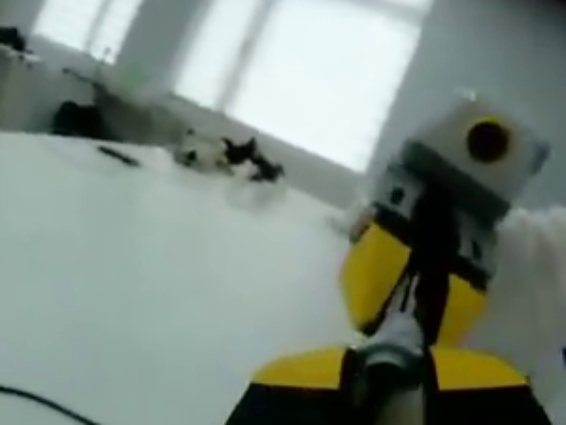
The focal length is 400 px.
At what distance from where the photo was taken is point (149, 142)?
2.500 meters

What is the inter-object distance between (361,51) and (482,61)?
0.780 m

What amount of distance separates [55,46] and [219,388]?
3.912 m

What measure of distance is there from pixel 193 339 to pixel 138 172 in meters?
0.861

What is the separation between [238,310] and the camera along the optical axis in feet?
2.377

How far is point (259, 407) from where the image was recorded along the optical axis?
8.0 centimetres

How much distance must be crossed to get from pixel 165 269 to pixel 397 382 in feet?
2.331

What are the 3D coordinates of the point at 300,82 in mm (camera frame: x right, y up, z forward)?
(98, 846, 2519)

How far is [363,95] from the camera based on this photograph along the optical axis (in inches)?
94.45

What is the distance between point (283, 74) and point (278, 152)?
1.693 ft

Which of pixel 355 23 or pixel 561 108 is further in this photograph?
pixel 355 23

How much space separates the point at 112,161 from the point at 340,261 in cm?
84.0

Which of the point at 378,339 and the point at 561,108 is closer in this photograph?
the point at 378,339

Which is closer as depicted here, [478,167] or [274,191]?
[478,167]

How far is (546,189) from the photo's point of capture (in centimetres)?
207.4

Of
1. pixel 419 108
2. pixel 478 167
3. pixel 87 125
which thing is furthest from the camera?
pixel 419 108

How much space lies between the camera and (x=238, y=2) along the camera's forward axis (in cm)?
259.9

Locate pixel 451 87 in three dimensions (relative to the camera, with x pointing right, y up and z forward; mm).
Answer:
(1021, 767, 2206)

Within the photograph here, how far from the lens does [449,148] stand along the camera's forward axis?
0.688 feet

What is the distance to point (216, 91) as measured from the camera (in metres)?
2.719

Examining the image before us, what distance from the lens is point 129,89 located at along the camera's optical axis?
2735 millimetres

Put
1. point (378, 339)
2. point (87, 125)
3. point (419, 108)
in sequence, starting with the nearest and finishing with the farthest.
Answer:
1. point (378, 339)
2. point (87, 125)
3. point (419, 108)

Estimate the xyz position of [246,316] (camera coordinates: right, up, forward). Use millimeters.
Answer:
(-73, -188, 712)
